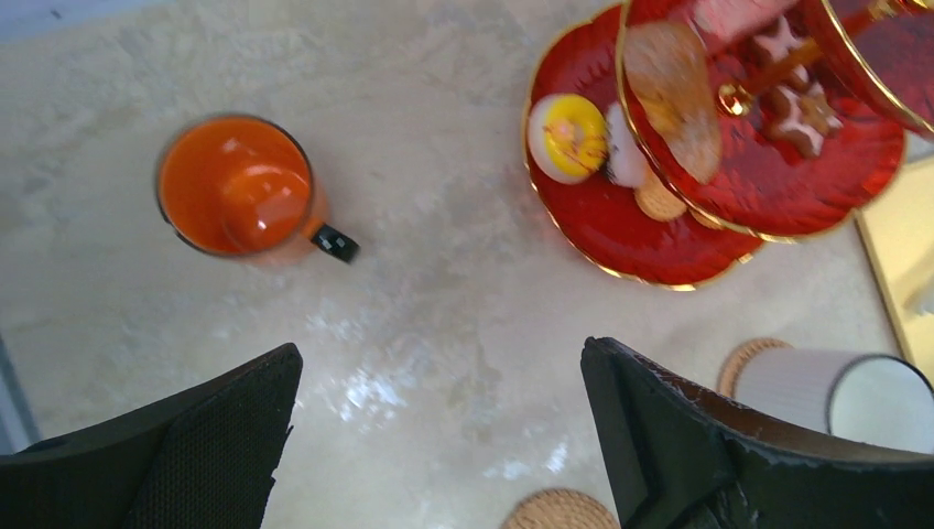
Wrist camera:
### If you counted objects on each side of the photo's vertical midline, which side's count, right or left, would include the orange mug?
Left.

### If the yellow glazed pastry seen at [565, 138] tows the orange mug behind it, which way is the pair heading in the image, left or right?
Right.

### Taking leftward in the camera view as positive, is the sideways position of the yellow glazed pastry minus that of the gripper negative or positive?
Negative.

